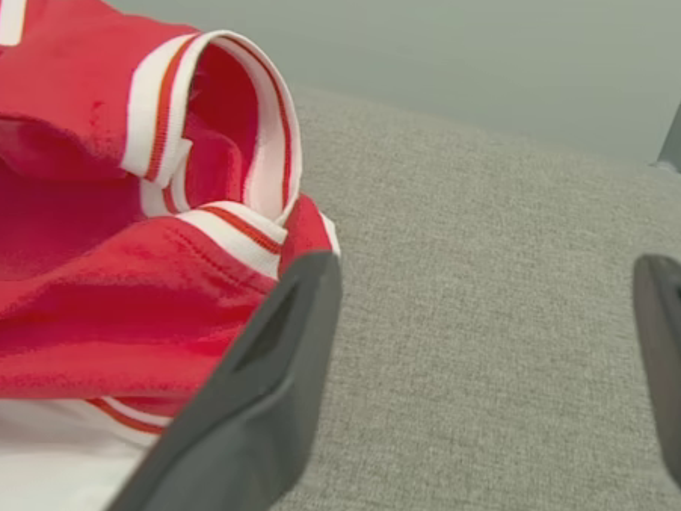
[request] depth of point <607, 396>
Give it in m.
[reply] 0.267 metres
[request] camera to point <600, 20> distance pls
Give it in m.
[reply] 0.677 metres
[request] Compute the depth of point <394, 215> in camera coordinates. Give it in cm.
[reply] 34.9 centimetres
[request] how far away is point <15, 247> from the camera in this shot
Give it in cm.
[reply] 23.3 centimetres
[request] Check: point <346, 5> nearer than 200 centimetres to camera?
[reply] yes
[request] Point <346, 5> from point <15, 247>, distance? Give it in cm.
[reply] 56.1 centimetres
